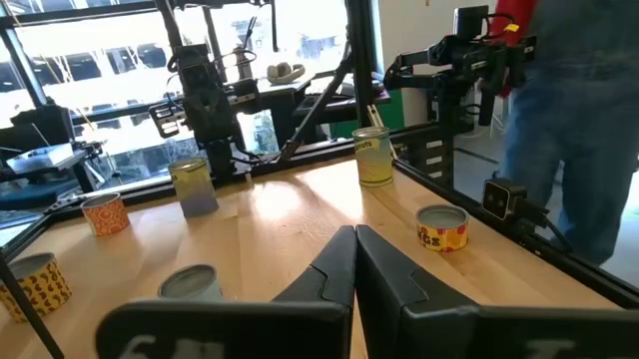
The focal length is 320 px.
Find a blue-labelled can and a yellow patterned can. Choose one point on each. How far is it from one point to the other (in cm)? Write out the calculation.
Blue-labelled can: at (190, 170), depth ≈ 56.9 cm
Yellow patterned can: at (34, 269), depth ≈ 38.9 cm
Difference in the image plane ≈ 17.4 cm
Depth difference = 56.9 − 38.9 = 18.0 cm
Distance = √(difference in the image plane² + depth difference²) = √(17.4² + 18.0²) = 25.0 cm
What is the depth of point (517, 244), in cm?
38.7
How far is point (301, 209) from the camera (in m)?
0.566
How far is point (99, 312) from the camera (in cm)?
38.7
